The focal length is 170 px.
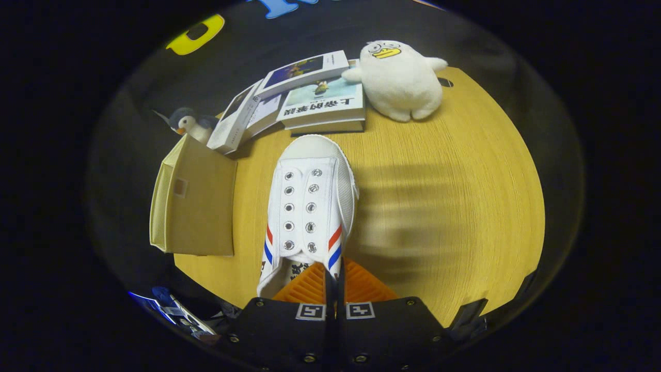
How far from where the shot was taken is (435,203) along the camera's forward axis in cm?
23.2

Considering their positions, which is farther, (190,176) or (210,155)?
(210,155)

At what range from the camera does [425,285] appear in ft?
0.656

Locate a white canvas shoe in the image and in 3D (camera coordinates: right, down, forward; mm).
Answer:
(310,201), at (-21, 8, 136)

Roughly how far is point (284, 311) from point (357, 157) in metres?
0.278

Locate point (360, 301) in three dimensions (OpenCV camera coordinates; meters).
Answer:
(0.014, 0.071, 0.077)

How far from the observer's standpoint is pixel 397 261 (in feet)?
0.746

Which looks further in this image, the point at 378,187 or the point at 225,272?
the point at 225,272

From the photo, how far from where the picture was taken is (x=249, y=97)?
0.350 m

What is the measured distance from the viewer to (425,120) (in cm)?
27.0

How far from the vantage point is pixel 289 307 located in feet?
0.211

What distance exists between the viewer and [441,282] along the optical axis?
193mm

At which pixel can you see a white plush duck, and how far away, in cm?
(400, 80), 19.6 cm

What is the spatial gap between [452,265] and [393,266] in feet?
0.329

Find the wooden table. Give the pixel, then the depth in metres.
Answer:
[454,206], 0.220 metres

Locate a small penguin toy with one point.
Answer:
(188, 124)

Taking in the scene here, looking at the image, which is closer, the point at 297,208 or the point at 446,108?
the point at 297,208

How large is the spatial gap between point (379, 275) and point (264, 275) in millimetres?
183

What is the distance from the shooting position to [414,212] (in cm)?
23.9

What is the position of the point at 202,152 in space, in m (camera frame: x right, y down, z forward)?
(-0.297, -0.104, 0.281)

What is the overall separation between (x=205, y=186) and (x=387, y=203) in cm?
36.3

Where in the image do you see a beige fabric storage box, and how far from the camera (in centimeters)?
(199, 206), 26.0 centimeters
